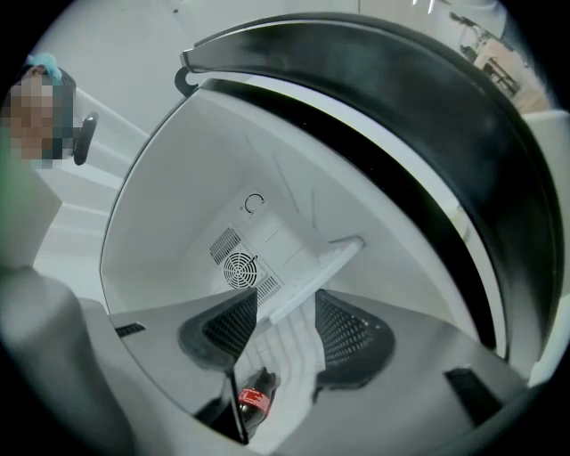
Can you tell how far the round fan grille near 240,267 is from the camera?
A) 0.04 meters
B) 0.08 meters
C) 0.15 meters
D) 0.27 meters
D) 0.27 meters
Can you tell how far the point at 324,151 is from the camera?
A) 0.12 meters
B) 0.03 meters
C) 0.06 meters
C) 0.06 meters
Can you tell how far the point at 286,319 is from the camera?
A) 0.12 meters
B) 0.24 meters
B) 0.24 meters
